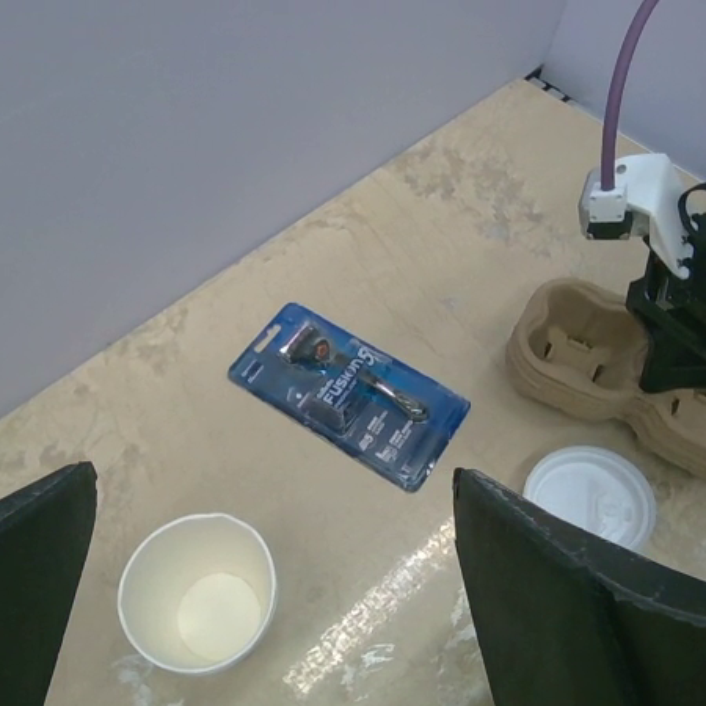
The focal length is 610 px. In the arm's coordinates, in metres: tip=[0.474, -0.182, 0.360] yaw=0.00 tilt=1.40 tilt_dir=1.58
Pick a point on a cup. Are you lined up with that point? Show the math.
Cup: pixel (198, 584)
Spot straight below the gripper: (310, 667)
Offset right in the image ≈ -0.080 m
Offset up in the image ≈ 0.053 m
Image right, in the arm's axes = (cos(yaw), sin(yaw)) = (cos(0.00), sin(0.00)) = (1.000, 0.000)
Image up, in the arm's axes = (-sin(yaw), cos(yaw)) = (0.000, 1.000)
Move = offset right × image right + offset up × image up = -0.080 × (1.000, 0.000) + 0.053 × (0.000, 1.000) = (-0.080, 0.053) m
New position = tip + move = (0.474, -0.182) + (-0.080, 0.053) = (0.394, -0.129) m
Length of the move = √((-0.080)² + 0.053²) = 0.096 m
Lined up (within 0.02 m)? 0.096 ≥ 0.02, so no
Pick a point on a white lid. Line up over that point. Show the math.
White lid: pixel (589, 487)
Spot straight below the gripper: (310, 667)
Offset right in the image ≈ 0.222 m
Offset up in the image ≈ 0.126 m
Image right, in the arm's axes = (cos(yaw), sin(yaw)) = (cos(0.00), sin(0.00)) = (1.000, 0.000)
Image up, in the arm's axes = (-sin(yaw), cos(yaw)) = (0.000, 1.000)
Move = offset right × image right + offset up × image up = 0.222 × (1.000, 0.000) + 0.126 × (0.000, 1.000) = (0.222, 0.126) m
New position = tip + move = (0.474, -0.182) + (0.222, 0.126) = (0.696, -0.056) m
Length of the move = √(0.222² + 0.126²) = 0.255 m
Lined up before moving (within 0.02 m)? 0.255 ≥ 0.02, so no
